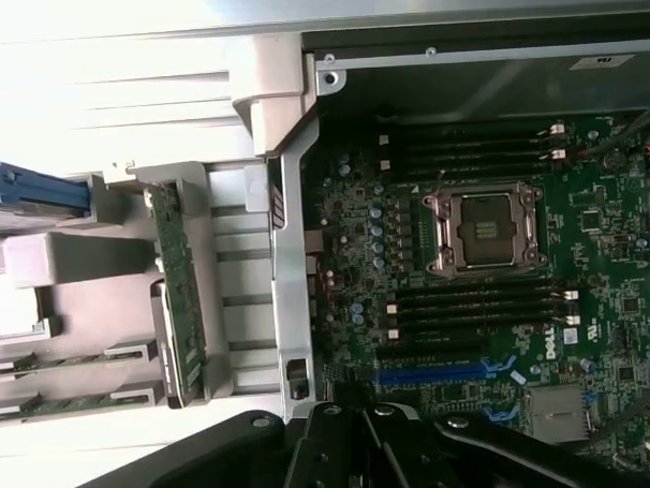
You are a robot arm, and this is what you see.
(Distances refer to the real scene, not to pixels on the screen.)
How long would a straight line from the point at column 279, row 384 to the point at column 330, row 92 be?
Answer:
About 10.2 inches.
For the log: distance between the point at column 206, row 98 and the point at column 115, row 296?
Answer:
About 7.5 inches.
So how far away from us is the point at column 581, row 192 in this picture?
Answer:
About 14.1 inches.
